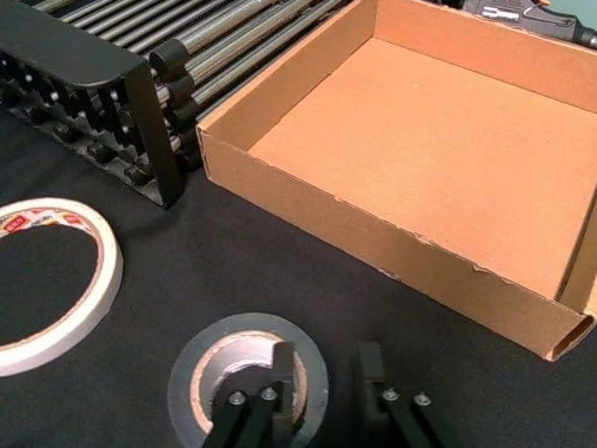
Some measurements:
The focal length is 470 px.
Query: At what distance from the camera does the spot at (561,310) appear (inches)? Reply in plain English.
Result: It's roughly 7.0 inches from the lens.
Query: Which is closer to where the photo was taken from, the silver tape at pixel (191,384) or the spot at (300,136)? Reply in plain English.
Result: The silver tape at pixel (191,384), I think.
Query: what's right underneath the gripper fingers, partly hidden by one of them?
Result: a roll of grey tape is under the gripper, partly covered by its left finger.
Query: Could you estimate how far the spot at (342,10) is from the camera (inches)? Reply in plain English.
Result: Looks like 12.6 inches.
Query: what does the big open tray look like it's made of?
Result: brown cardboard
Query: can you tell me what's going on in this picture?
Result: a robot gripper is over a black surface with two rolls of tape, an open empty cardboard box and a black rack with shiny metal rods.
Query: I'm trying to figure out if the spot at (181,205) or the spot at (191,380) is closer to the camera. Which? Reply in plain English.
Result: The nearer one is the spot at (191,380).
